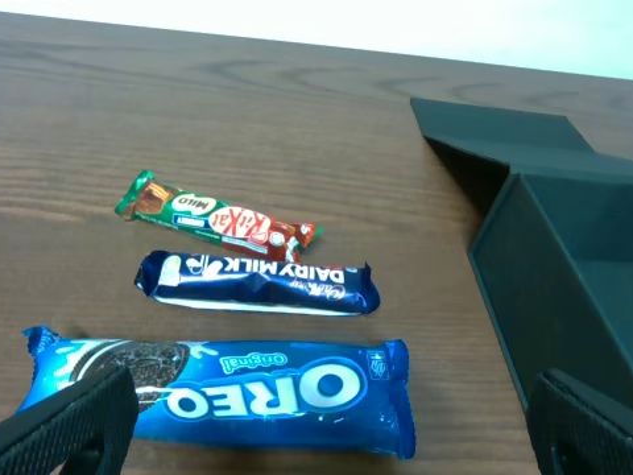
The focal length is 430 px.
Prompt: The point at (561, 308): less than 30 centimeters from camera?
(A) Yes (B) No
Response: A

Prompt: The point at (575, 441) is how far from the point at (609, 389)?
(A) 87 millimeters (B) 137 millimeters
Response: B

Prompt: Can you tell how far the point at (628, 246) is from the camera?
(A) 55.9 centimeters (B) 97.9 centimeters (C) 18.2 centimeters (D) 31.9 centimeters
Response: D

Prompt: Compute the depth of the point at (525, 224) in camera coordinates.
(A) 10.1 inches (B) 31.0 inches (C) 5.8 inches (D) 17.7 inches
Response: A

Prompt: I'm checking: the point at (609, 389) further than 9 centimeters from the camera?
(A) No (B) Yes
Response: B

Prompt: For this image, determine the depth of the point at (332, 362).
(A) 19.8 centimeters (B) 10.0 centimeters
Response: A

